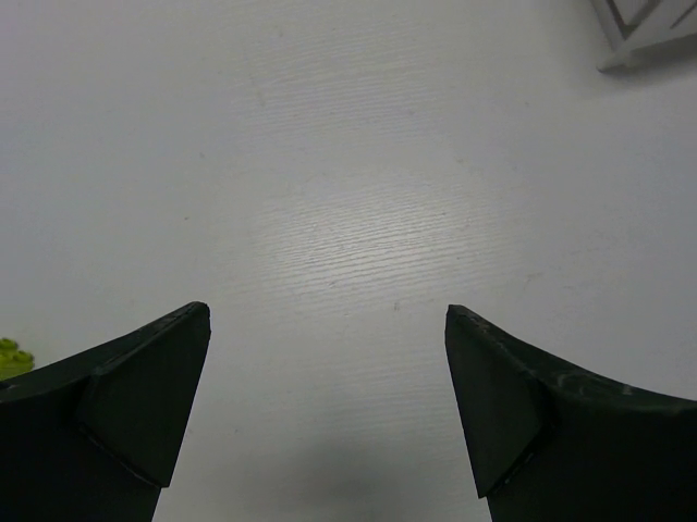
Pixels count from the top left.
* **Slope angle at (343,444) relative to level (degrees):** 0
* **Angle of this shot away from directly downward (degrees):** 10
